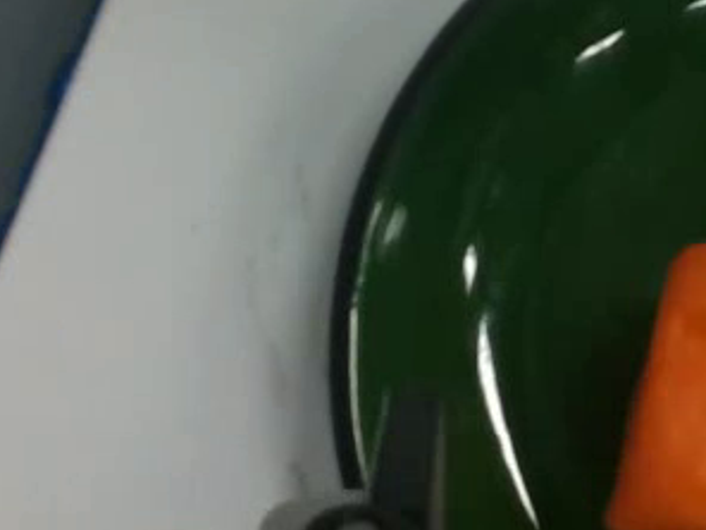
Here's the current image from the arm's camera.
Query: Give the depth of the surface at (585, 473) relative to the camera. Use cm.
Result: 31.3 cm.
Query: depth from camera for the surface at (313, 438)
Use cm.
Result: 33.7 cm.
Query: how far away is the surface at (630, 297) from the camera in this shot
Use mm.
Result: 317 mm.
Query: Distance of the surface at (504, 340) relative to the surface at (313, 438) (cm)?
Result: 5.1 cm.
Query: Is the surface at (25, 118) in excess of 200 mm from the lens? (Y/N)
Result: Y.
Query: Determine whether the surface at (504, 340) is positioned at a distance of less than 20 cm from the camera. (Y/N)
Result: N.
